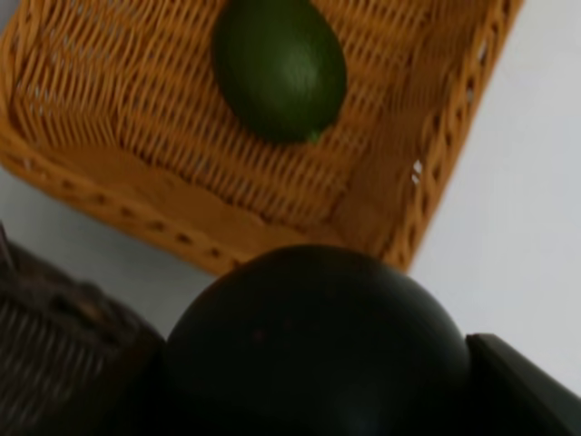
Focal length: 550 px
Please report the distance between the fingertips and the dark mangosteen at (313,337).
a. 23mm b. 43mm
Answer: b
